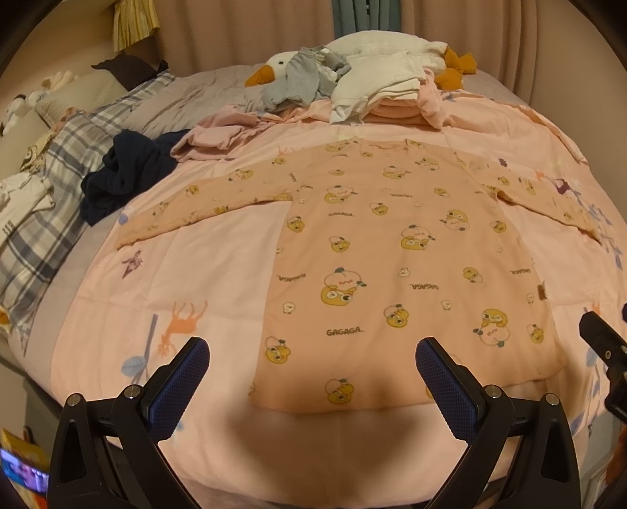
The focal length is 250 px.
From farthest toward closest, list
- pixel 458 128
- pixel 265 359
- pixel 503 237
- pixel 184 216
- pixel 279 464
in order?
1. pixel 458 128
2. pixel 184 216
3. pixel 503 237
4. pixel 265 359
5. pixel 279 464

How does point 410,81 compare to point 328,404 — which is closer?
point 328,404

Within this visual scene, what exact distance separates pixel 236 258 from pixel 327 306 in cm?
13.7

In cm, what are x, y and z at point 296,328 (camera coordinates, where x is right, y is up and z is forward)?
(-1.7, -7.2, 23.5)

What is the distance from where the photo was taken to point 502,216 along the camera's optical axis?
29.9cm

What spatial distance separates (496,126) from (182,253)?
80.5 centimetres

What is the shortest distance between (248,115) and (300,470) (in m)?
0.656

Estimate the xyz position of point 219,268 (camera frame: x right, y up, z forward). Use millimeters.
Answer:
(-120, -17, 301)

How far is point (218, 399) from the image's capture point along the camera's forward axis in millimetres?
193

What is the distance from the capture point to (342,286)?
260 mm

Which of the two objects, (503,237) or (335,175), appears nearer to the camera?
(503,237)

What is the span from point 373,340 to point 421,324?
0.052m

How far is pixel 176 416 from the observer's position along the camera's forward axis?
0.065m

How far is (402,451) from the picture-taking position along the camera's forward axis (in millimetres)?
147

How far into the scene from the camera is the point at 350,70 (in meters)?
0.530

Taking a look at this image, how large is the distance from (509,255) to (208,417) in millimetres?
402

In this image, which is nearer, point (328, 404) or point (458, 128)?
point (328, 404)

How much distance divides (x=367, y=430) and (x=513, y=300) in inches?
8.70

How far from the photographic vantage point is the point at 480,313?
216 mm

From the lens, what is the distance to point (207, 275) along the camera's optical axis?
0.294 m

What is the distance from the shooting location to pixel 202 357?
0.095m

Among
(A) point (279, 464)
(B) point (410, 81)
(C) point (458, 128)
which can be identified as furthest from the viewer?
(C) point (458, 128)

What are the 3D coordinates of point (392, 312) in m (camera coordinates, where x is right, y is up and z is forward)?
(0.079, -0.058, 0.232)
